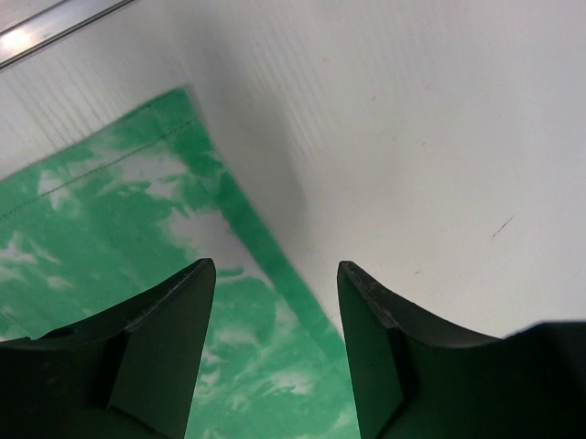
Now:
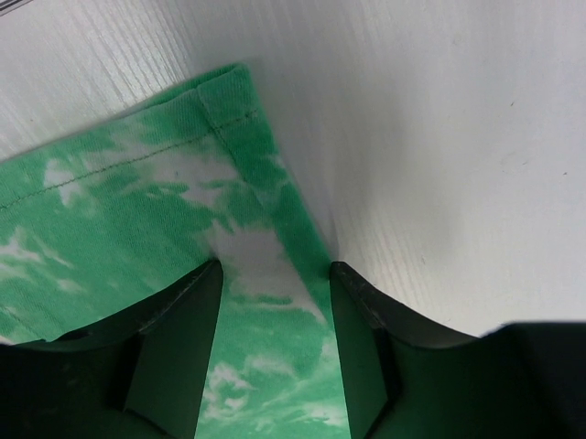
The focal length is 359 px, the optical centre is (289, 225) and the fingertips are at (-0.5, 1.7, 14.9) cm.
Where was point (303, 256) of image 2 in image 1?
[246, 230]
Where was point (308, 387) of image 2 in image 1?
[271, 355]
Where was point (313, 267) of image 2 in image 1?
[256, 239]
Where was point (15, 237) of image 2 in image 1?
[12, 241]
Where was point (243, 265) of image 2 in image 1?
[199, 244]
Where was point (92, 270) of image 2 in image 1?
[77, 264]
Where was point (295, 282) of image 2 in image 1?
[243, 253]
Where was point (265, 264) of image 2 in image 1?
[217, 241]
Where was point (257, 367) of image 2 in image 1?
[224, 340]
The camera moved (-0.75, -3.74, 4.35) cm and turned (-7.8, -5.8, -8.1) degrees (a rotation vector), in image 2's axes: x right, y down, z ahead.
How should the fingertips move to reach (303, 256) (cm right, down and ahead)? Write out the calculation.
In image 1: (246, 230)
Lens distortion: small
With the camera's turn undone = (246, 230) rotated by (7.8, 5.8, 8.1) degrees = (285, 178)
Shift in y = 178 - 256 = -78 px
Pixels from centre = 178 - 225 = -47 px
Depth = (focal length * move down - pixels from centre * move ahead) / shift = (359 * (-3.74) - (-47) * 4.35) / (-78) = (-1342.66 - (-204.45)) / (-78) = -1138.21 / (-78) = 14.6 cm
Right of the camera = (x - centre x) * depth / focal length = (303 - 289) * 14.6 / 359 = 0.6 cm
Down from the camera = (y - centre y) * depth / focal length = (256 - 225) * 14.6 / 359 = 1.3 cm
Offset = (right, down, depth) - fingertips = (0.6, 1.3, 14.6) - (-0.5, 1.7, 14.9) = (1.1, -0.4, -0.3) cm
Would closing now pinch that exact spot? yes
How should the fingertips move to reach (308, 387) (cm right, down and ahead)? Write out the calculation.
In image 1: (271, 355)
Lens distortion: small
With the camera's turn undone = (271, 355) rotated by (7.8, 5.8, 8.1) degrees = (293, 301)
Shift in y = 301 - 387 = -86 px
Pixels from centre = 301 - 225 = 76 px
Depth = (focal length * move down - pixels from centre * move ahead) / shift = (359 * (-3.74) - 76 * 4.35) / (-86) = (-1342.66 - 330.6) / (-86) = -1673.26 / (-86) = 19.5 cm
Right of the camera = (x - centre x) * depth / focal length = (308 - 289) * 19.5 / 359 = 1.0 cm
Down from the camera = (y - centre y) * depth / focal length = (387 - 225) * 19.5 / 359 = 8.8 cm
Offset = (right, down, depth) - fingertips = (1.0, 8.8, 19.5) - (-0.5, 1.7, 14.9) = (1.5, 7.1, 4.6) cm
Would closing now pinch that exact spot? no
